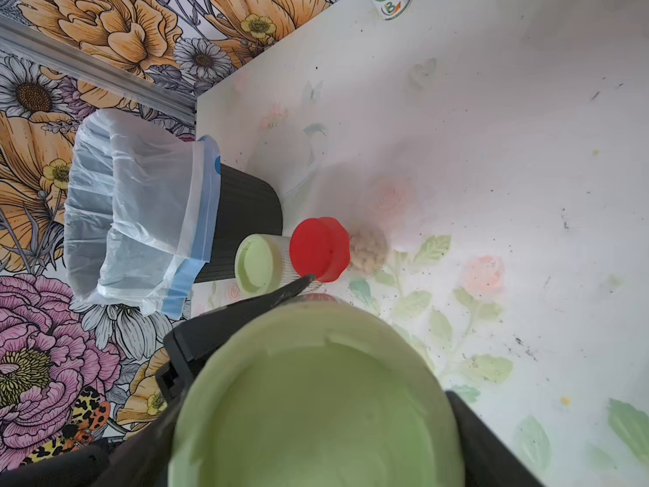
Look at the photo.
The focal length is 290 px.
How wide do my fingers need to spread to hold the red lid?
7.0 cm

